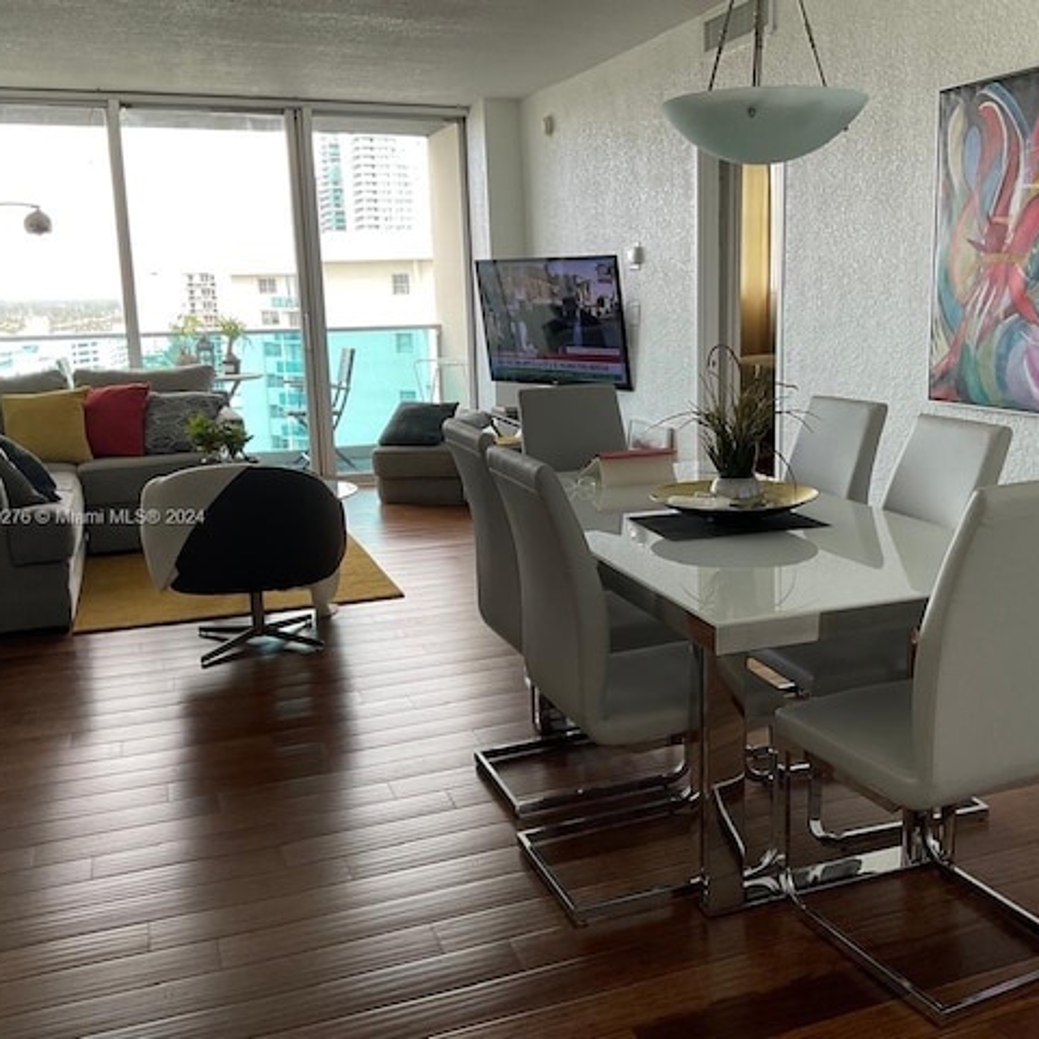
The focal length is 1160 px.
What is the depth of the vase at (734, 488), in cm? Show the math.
Edges: (711, 490), (762, 488)
Physical size ≈ 13.8 cm
Size in the image = √((762 − 711)² + (490 − 488)²) = 51 px
Depth = focal length × physical size / size in the image = 1160 × 13.8 / 51 = 313.9 cm
